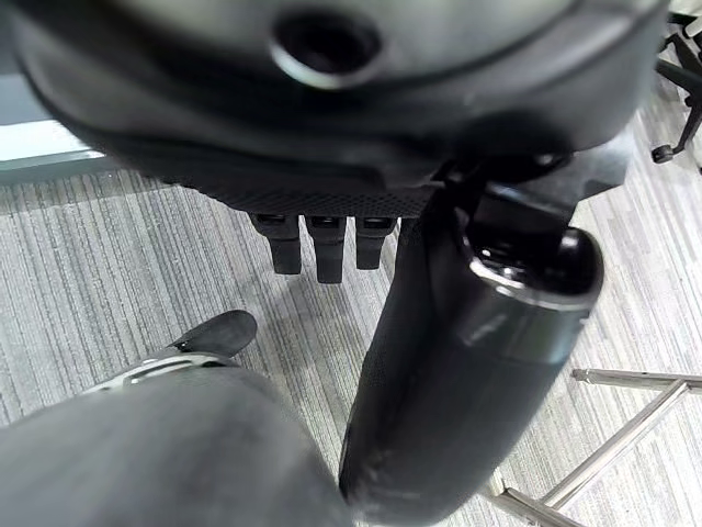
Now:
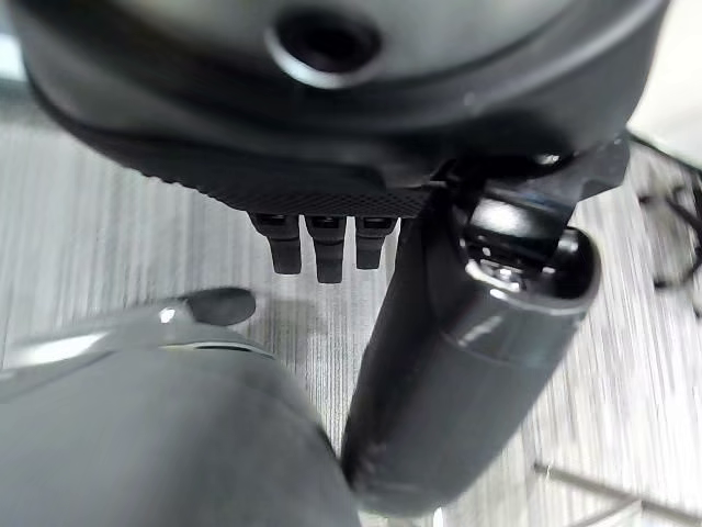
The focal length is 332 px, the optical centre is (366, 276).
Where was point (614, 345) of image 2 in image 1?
[624, 230]
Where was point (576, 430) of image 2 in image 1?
[605, 326]
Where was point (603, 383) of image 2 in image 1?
[622, 272]
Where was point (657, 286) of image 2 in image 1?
[654, 153]
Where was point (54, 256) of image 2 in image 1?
[43, 345]
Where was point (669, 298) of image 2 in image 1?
[669, 161]
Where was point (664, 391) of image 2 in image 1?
[684, 257]
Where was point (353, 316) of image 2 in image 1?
[355, 296]
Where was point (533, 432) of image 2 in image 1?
hidden
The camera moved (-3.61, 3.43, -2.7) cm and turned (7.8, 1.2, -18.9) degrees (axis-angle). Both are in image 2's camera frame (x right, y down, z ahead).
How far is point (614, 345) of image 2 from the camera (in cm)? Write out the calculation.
Match in image 1: (624, 230)
Lens distortion: small
Without the rotation = (624, 230) rotated by (-7.8, -1.2, 18.9) degrees = (609, 359)
Shift in y = 359 - 345 = 14 px
Pixels from centre = 359 - 276 = 83 px
Depth = (focal length · move down - pixels from centre · move ahead) / shift = (332 · 3.43 - 83 · (-2.7)) / 14 = (1138.76 - (-224.1)) / 14 = 1362.86 / 14 = 97.3 cm
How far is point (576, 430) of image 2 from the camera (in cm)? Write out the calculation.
Match in image 1: (605, 326)
Lens distortion: small
Without the rotation = (605, 326) rotated by (-7.8, -1.2, 18.9) degrees = (568, 449)
Shift in y = 449 - 430 = 19 px
Pixels from centre = 449 - 276 = 173 px
Depth = (focal length · move down - pixels from centre · move ahead) / shift = (332 · 3.43 - 173 · (-2.7)) / 19 = (1138.76 - (-467.1)) / 19 = 1605.86 / 19 = 84.5 cm
